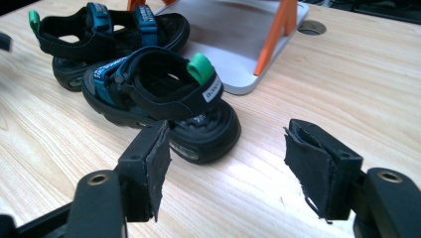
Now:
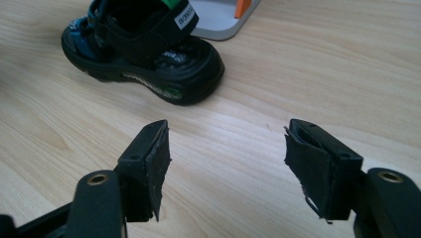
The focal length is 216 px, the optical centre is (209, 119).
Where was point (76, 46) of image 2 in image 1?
[97, 91]
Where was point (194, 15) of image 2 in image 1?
[220, 87]
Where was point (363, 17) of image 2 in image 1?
[377, 87]
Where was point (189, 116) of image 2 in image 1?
[202, 177]
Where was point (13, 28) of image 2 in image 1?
[33, 51]
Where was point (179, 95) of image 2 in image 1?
[195, 156]
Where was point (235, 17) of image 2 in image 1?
[255, 74]
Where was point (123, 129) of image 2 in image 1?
hidden
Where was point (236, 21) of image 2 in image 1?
[255, 78]
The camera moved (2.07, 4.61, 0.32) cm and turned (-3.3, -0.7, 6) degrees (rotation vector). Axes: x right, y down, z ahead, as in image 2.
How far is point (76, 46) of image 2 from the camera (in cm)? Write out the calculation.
In image 1: (97, 91)
Lens distortion: small
With the camera's turn undone = (97, 91) rotated by (3.3, 0.7, -6) degrees = (97, 90)
Parallax in y = 90 - 46 = 44 px
Pixels from centre = 90 - 119 = -29 px
Depth = (focal length × move down - pixels from centre × move ahead) / parallax = (216 × 4.61 - (-29) × 0.32) / 44 = (995.76 - (-9.28)) / 44 = 1005.04 / 44 = 22.8 cm
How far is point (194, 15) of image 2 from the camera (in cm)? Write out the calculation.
In image 1: (220, 87)
Lens distortion: small
With the camera's turn undone = (220, 87) rotated by (3.3, 0.7, -6) degrees = (219, 73)
Parallax in y = 73 - 15 = 58 px
Pixels from centre = 73 - 119 = -46 px
Depth = (focal length × move down - pixels from centre × move ahead) / parallax = (216 × 4.61 - (-46) × 0.32) / 58 = (995.76 - (-14.72)) / 58 = 1010.48 / 58 = 17.4 cm
